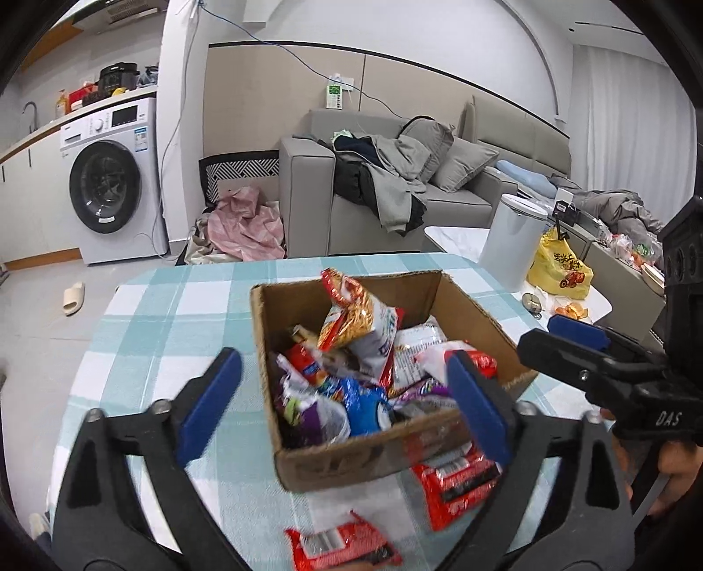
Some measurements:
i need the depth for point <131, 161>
Approximately 1.126 m
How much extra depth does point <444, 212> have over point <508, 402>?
Approximately 1.590 m
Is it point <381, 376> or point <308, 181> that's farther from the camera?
Point <308, 181>
